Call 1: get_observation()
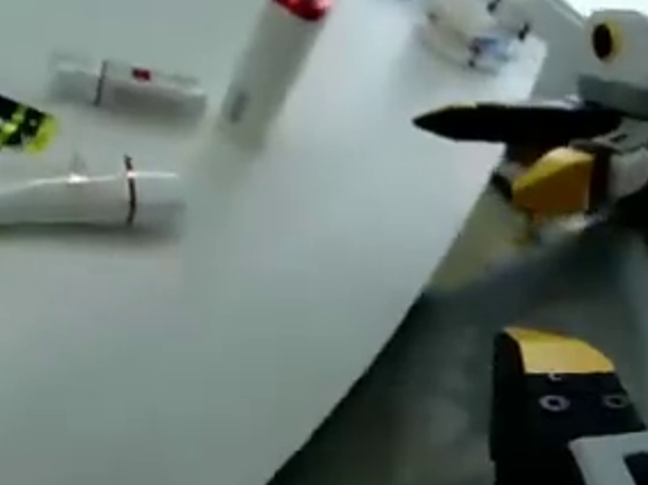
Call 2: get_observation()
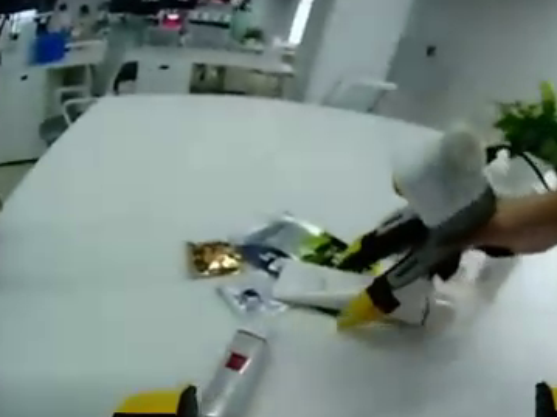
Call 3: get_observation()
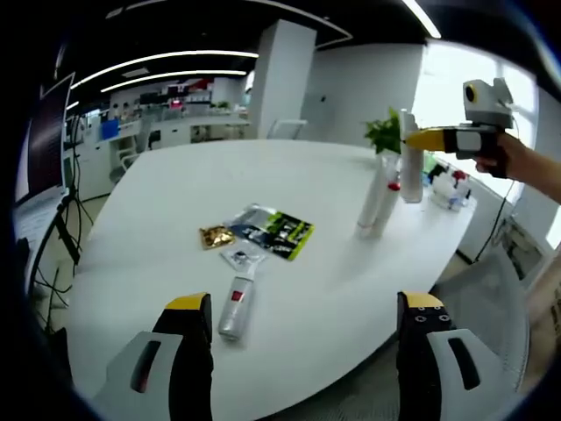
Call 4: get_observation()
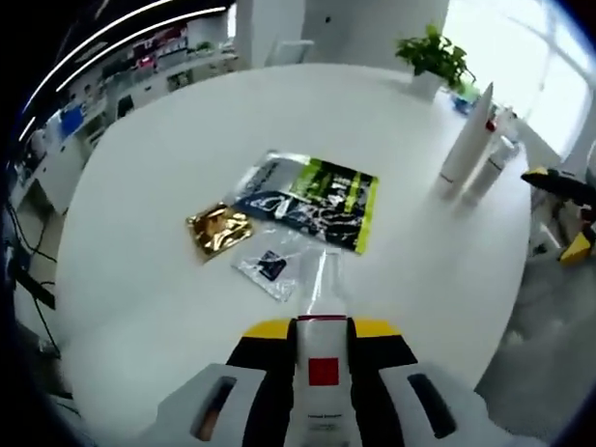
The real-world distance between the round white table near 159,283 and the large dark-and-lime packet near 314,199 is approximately 0.191 m.
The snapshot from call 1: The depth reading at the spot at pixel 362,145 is 0.474 m.
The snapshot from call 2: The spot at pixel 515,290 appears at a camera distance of 0.383 m.
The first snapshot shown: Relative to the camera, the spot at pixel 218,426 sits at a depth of 0.235 m.
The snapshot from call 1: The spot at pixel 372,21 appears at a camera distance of 0.762 m.
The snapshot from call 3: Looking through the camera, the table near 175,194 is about 0.425 m away.
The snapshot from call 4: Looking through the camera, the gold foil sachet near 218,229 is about 0.203 m away.
